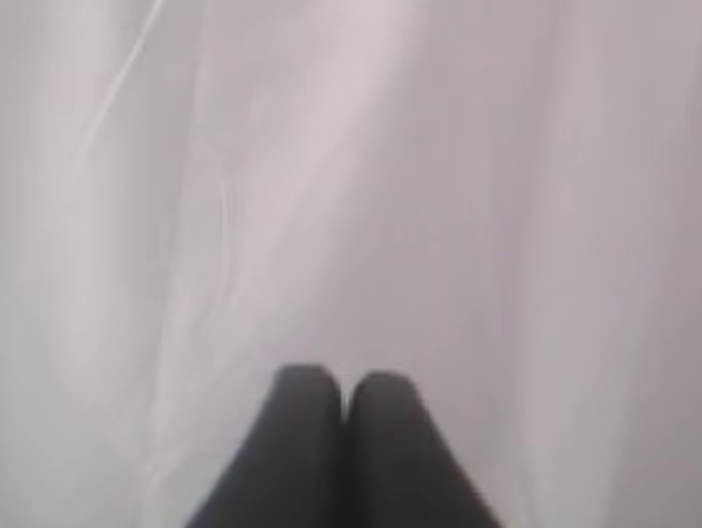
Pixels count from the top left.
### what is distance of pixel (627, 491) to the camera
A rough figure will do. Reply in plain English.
Depth: 88 cm.

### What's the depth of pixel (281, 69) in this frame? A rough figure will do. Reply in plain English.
81 cm.

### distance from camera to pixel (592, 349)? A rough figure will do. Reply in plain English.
It's about 85 cm away.

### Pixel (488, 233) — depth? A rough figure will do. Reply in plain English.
Its depth is about 83 cm.

